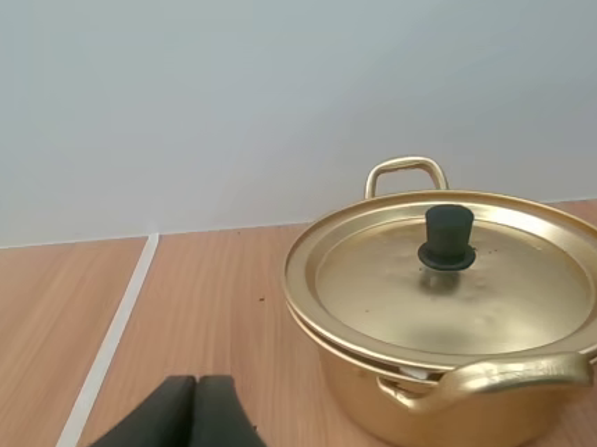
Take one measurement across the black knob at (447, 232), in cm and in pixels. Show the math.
True size ≈ 3.2 cm
Opposite edges: (447, 204), (447, 270)
Size in the image = 270 − 204 = 66 px
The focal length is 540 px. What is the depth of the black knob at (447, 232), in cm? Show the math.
Distance from the camera = focal length × true size ÷ size in the image = 540 × 3.2 ÷ 66 = 26.2 cm
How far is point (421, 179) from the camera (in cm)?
46.9
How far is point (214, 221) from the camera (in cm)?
50.1
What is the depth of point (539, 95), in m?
0.42
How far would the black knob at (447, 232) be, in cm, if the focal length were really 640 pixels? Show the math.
Distance from the camera = focal length × true size ÷ size in the image = 640 × 3.2 ÷ 66 = 31.0 cm
